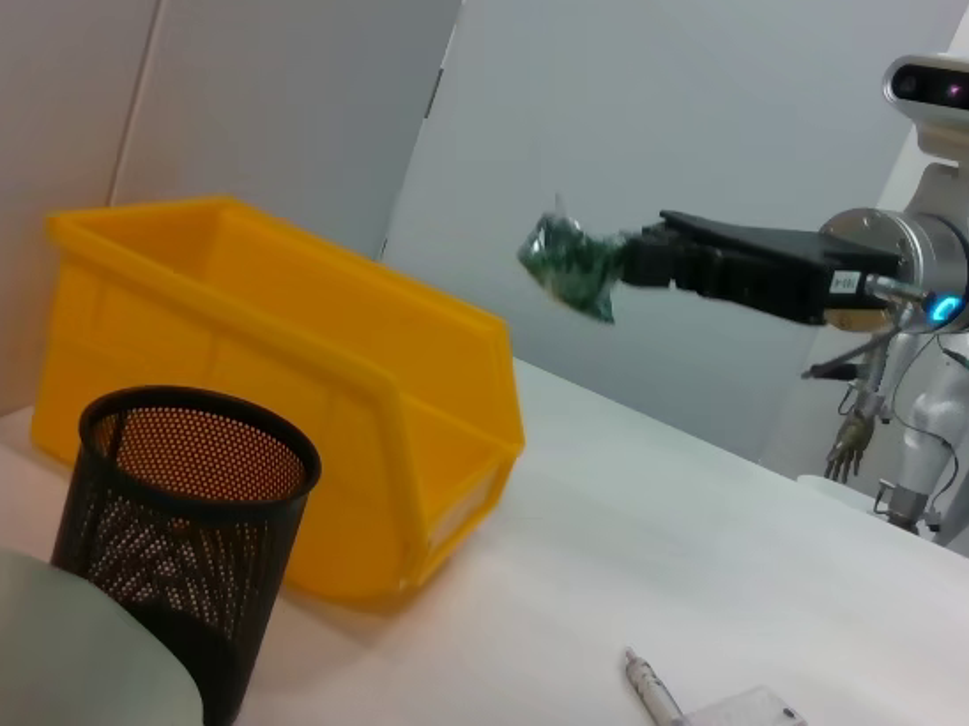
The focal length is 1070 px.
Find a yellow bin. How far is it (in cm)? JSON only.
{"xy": [213, 294], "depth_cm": 47.0}
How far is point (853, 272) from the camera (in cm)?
42.4
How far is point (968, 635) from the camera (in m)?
0.700
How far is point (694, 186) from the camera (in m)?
0.931
